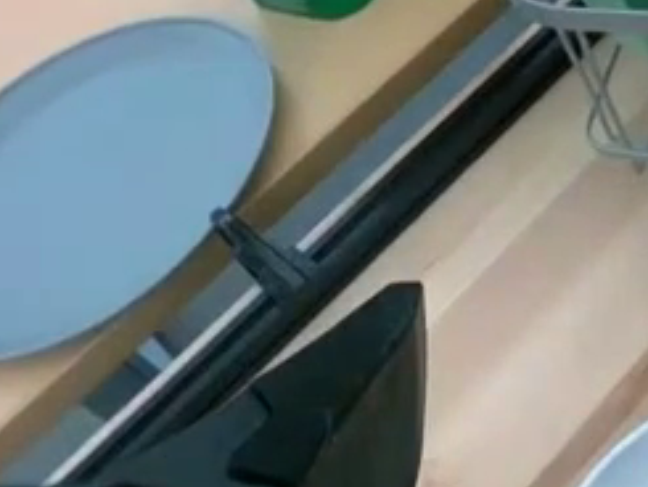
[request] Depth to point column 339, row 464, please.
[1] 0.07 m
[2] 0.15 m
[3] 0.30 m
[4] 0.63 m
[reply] 1
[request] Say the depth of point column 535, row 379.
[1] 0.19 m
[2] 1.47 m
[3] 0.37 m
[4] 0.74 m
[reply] 3
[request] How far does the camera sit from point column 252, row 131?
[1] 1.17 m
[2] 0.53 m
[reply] 2
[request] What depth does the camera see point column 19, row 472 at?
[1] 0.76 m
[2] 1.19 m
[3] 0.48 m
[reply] 3
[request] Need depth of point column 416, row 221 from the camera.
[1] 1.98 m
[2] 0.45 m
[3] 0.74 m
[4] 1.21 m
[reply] 2
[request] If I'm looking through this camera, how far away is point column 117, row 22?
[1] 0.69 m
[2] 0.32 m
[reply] 1
